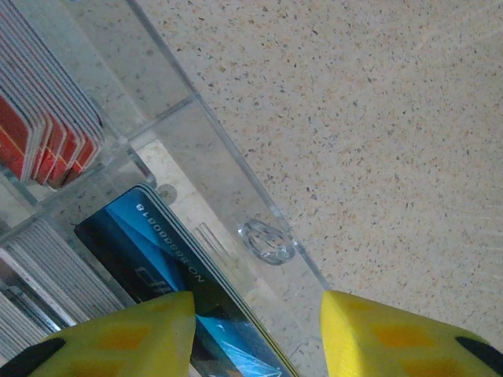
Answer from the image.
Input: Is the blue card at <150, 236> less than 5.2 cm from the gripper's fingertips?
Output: yes
